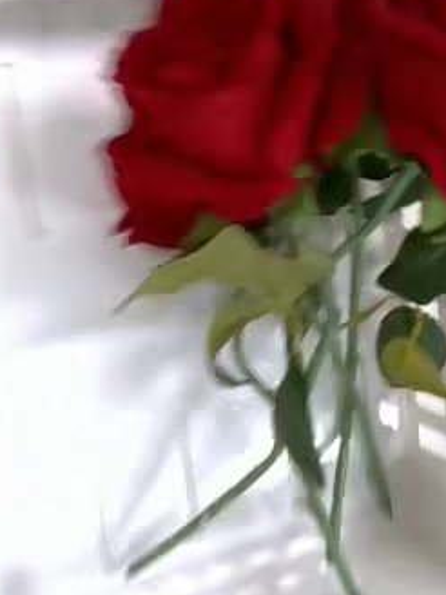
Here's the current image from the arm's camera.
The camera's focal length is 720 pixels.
> What's the range from the camera to the red flowers seen at <334, 86>? In centimeters, please.
24.3 centimetres
> Give the depth of the surface at <401, 26> relative to the camera. In centimeters, please.
23.5 centimetres
> How far away does the surface at <51, 19> sit from the point where this was shot? In centimeters, please.
30.0 centimetres
